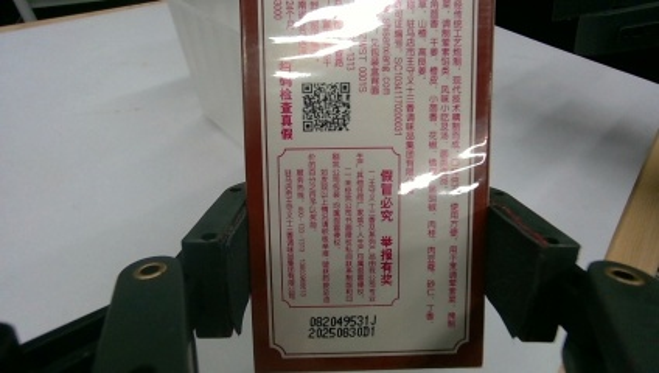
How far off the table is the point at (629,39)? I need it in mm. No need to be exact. ~103 mm
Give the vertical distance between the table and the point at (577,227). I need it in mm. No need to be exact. ~0 mm
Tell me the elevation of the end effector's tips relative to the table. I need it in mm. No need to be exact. ~84 mm
